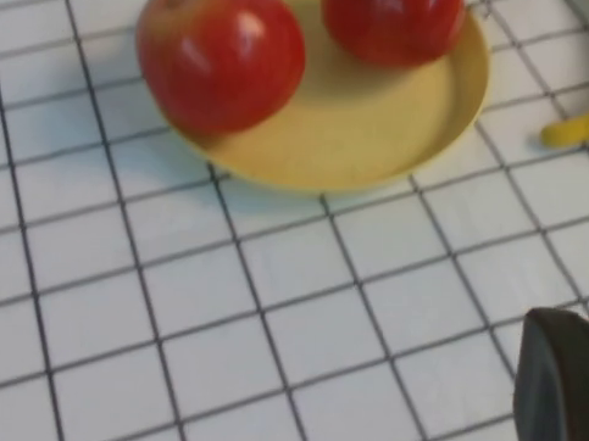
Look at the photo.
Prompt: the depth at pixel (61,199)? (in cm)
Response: 36.8 cm

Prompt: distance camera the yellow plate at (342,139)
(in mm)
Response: 382 mm

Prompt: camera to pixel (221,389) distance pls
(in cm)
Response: 31.9 cm

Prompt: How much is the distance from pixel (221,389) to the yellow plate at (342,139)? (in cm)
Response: 14.3 cm

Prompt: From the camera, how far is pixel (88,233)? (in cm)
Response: 35.8 cm

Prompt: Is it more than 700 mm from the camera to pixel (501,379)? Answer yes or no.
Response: No

